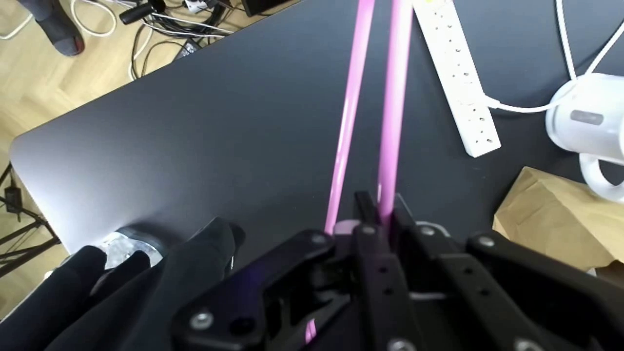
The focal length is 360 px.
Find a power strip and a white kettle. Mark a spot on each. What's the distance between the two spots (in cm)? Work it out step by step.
Power strip: pixel (436, 13), depth ≈ 58.9 cm
White kettle: pixel (586, 120), depth ≈ 54.8 cm
Offset in the image plane ≈ 28.2 cm
Depth offset = 58.9 − 54.8 = 4.1 cm
Straight-line distance = √(offset in the image plane² + depth offset²) = √(28.2² + 4.1²) = 28.5 cm
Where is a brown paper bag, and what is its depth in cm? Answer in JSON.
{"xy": [553, 217], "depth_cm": 52.8}
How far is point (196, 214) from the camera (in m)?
0.745
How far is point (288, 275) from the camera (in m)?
0.102
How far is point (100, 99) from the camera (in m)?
0.689
